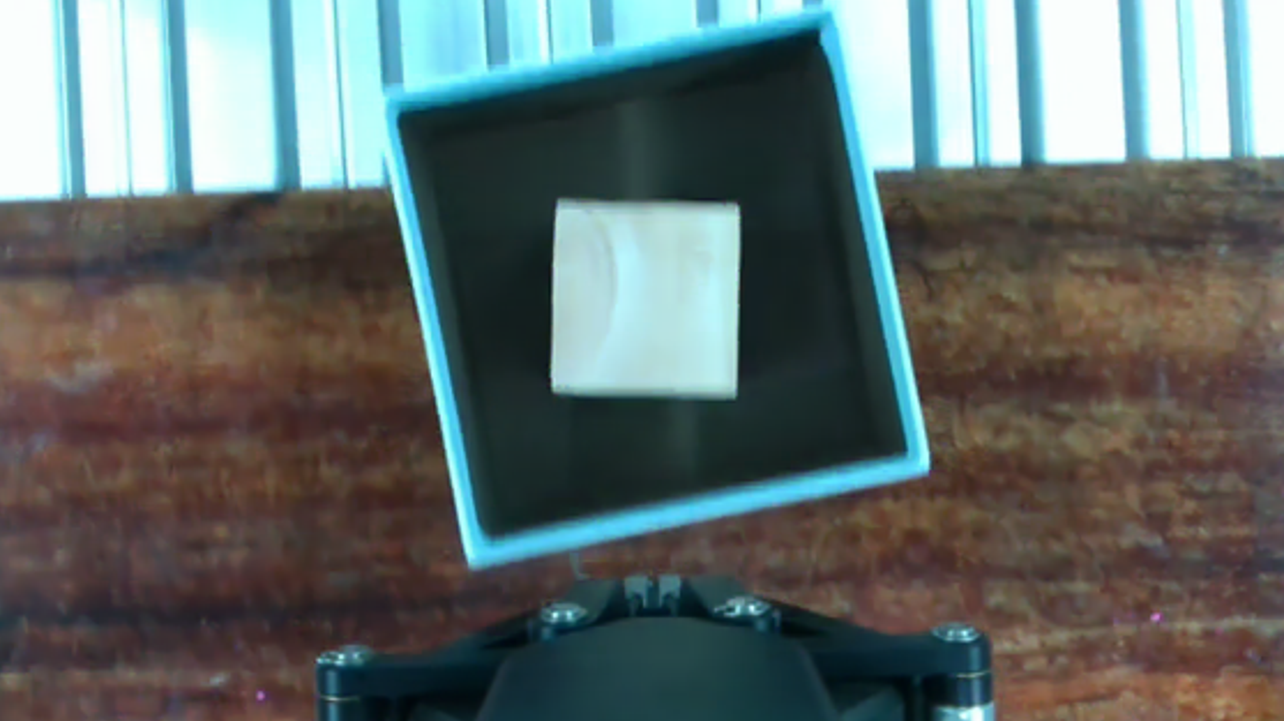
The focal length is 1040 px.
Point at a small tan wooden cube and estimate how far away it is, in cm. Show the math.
Pixel: (644, 298)
Edge pixels: (643, 394), (647, 201)
Size in the image = sqrt((647 - 643)**2 + (394 - 201)**2) = 193 px
Real size ~ 6.2 cm
Depth = focal length * real size / size in the image = 1040 * 6.2 / 193 = 33.4 cm
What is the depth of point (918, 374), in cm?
39.4
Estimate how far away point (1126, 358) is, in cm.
39.6
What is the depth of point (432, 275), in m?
0.331
